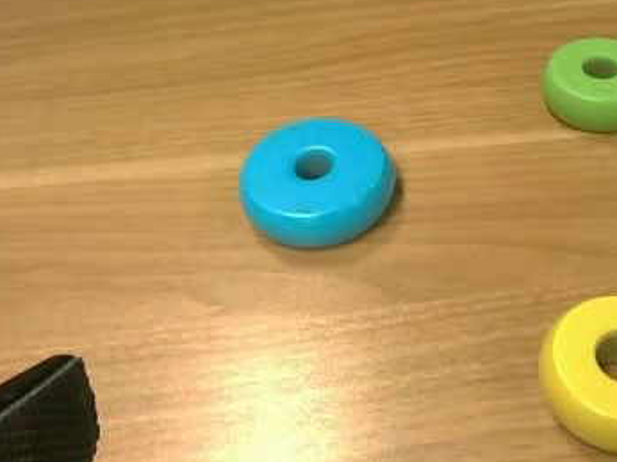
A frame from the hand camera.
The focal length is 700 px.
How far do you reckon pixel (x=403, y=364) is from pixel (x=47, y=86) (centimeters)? 25.7 centimeters
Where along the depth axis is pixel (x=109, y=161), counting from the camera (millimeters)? Close to 337 millimeters.
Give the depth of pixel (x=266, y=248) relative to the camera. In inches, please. Somewhere near 11.2 inches.
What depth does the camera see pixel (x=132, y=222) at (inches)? 12.1 inches from the camera.
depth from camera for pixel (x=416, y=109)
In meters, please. I'd say 0.323 meters.
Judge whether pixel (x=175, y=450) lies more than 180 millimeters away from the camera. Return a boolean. true
